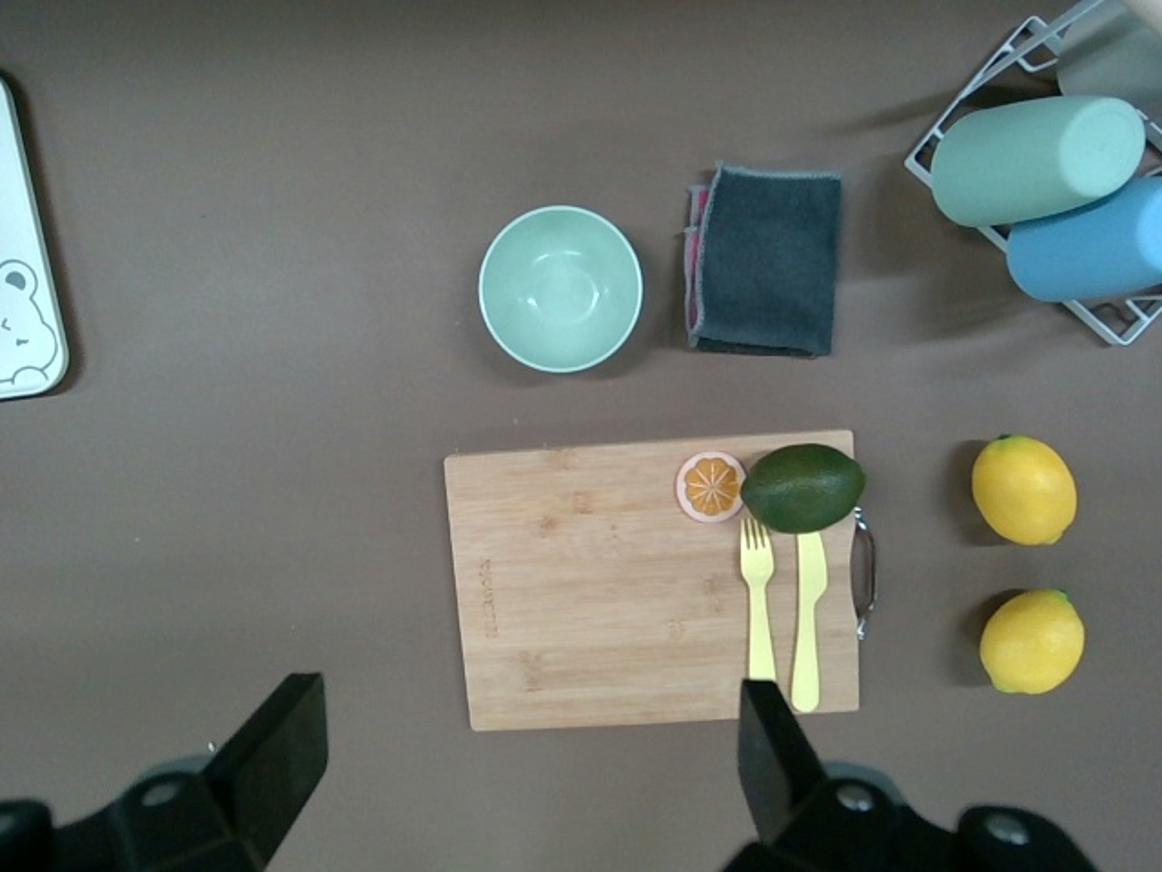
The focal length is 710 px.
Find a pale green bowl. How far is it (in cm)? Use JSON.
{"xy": [558, 271], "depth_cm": 55.0}
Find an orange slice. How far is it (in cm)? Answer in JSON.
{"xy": [709, 485], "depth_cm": 56.2}
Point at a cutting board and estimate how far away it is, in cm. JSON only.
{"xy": [603, 600], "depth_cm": 58.1}
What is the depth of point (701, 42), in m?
0.542
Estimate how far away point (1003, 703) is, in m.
0.593
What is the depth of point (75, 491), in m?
0.602
